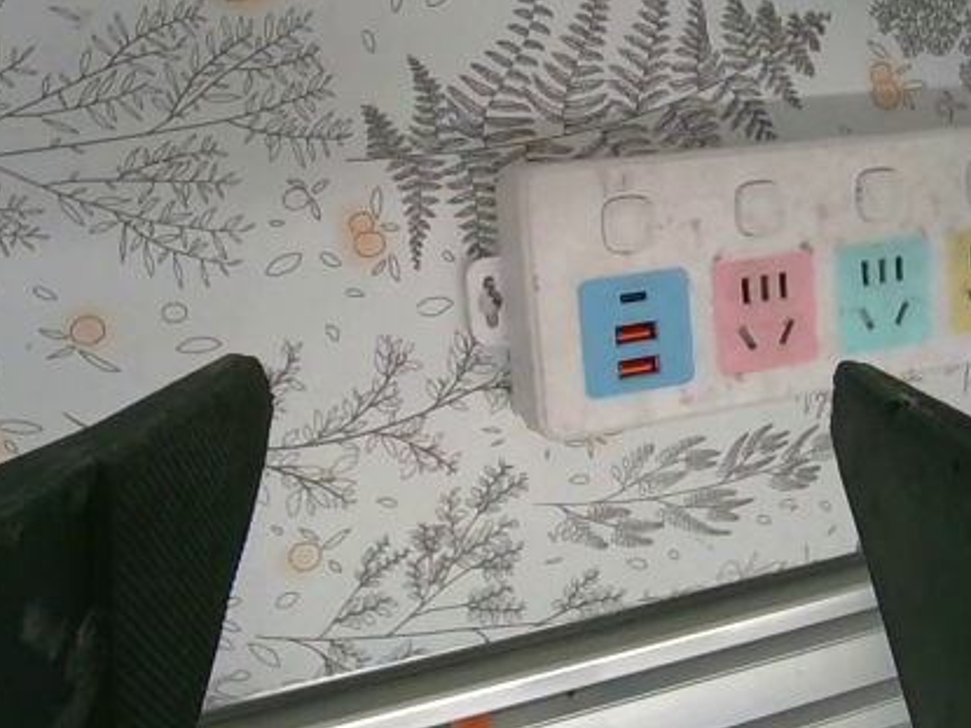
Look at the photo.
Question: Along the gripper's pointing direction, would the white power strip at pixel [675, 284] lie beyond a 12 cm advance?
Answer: no

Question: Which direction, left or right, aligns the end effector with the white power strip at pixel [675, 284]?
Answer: right

